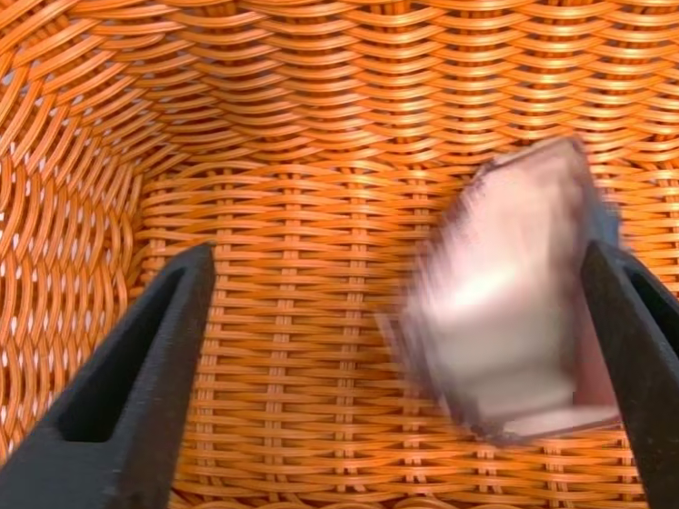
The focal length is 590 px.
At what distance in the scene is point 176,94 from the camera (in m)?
0.193

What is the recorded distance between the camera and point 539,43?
174mm

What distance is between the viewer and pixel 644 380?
9.2 centimetres

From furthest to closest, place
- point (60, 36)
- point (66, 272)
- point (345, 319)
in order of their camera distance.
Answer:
1. point (345, 319)
2. point (66, 272)
3. point (60, 36)

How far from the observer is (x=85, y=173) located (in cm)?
19.6

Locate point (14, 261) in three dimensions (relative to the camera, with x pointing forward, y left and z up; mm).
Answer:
(168, 92, -2)

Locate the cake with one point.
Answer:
(513, 301)

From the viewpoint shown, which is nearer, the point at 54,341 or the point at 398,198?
the point at 54,341

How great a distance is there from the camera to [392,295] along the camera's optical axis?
21.0 centimetres

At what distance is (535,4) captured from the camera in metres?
0.164

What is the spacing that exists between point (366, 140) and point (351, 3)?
2.22 inches

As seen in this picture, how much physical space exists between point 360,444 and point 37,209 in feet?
0.415

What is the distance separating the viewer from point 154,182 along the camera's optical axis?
221 millimetres

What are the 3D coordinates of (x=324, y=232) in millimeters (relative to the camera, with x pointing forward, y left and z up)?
(216, 5, 8)

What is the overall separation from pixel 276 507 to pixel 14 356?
0.093 meters

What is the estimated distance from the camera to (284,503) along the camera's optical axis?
19.4 centimetres

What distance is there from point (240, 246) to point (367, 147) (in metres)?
0.058
